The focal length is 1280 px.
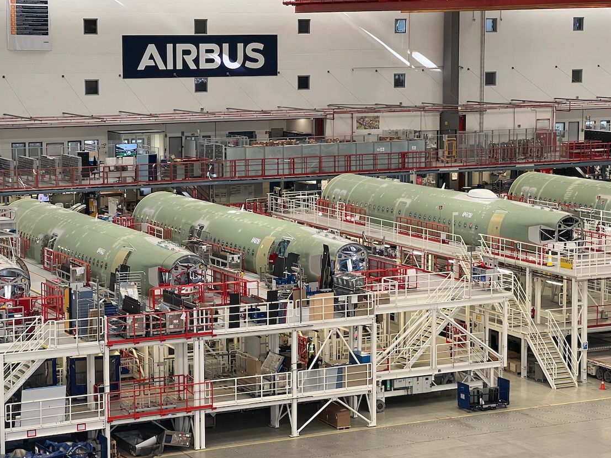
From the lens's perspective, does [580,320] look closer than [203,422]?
No

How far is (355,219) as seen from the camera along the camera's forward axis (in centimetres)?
6823

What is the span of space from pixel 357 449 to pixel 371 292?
19.7ft

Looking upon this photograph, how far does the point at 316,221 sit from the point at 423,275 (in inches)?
677

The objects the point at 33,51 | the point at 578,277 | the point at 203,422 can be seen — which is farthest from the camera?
the point at 33,51

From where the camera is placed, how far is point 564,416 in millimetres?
48682

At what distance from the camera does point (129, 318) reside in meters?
42.4

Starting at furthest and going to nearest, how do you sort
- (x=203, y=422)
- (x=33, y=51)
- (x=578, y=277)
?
(x=33, y=51)
(x=578, y=277)
(x=203, y=422)

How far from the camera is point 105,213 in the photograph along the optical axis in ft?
255

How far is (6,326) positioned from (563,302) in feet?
83.9

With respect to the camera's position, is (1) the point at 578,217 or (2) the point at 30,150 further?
(2) the point at 30,150

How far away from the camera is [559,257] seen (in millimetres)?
53974

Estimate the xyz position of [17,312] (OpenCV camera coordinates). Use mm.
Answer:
(-9822, 2856, 43489)

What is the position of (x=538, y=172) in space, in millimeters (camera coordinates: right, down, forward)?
(14360, -3488, 78965)

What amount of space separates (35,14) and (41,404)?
4036 centimetres

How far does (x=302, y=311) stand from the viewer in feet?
148

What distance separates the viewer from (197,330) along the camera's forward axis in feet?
143

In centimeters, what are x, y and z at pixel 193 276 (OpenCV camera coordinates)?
(-433, 182, 4929)

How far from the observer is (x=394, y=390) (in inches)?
1920

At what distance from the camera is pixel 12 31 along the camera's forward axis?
249 ft

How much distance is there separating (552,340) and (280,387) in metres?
13.9

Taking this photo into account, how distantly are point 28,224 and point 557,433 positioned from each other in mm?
26465

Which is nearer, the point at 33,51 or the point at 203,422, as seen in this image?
the point at 203,422
